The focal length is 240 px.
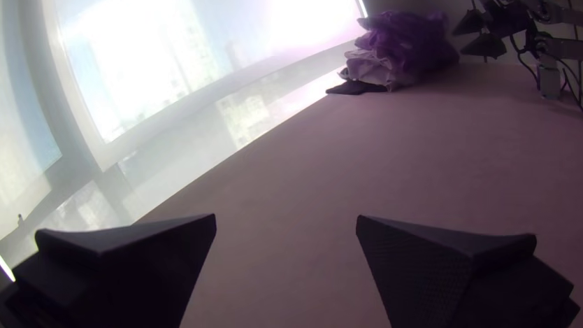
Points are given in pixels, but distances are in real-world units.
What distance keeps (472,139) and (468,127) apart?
0.131ft

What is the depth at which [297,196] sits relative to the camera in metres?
0.314

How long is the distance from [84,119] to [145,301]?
0.647 m

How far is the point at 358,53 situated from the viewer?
630 mm

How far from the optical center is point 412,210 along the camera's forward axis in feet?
0.734

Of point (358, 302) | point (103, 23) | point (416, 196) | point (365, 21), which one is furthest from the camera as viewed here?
point (365, 21)

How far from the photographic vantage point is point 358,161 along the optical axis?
33.6 cm

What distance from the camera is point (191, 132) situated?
0.647 m

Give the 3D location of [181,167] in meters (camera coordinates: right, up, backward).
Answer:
(-0.315, -0.011, -0.641)

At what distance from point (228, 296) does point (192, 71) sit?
0.615 m

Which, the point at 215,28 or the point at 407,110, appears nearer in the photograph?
the point at 407,110

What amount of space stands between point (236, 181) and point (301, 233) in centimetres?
20.0

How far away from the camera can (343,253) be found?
0.212 meters

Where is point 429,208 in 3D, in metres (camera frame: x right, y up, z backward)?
(0.142, -0.046, -0.217)

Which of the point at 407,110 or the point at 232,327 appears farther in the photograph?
the point at 407,110

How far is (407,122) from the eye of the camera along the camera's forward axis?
1.267ft

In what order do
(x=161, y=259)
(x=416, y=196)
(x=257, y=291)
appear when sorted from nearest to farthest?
(x=161, y=259) → (x=257, y=291) → (x=416, y=196)

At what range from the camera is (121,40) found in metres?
0.466

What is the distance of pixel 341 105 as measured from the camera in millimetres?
596

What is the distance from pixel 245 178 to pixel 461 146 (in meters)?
0.349

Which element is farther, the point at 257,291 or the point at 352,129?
the point at 352,129

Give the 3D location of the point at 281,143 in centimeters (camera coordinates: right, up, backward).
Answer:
(-2.1, 4.4, -50.3)

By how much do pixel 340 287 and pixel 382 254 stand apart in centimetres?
11.9
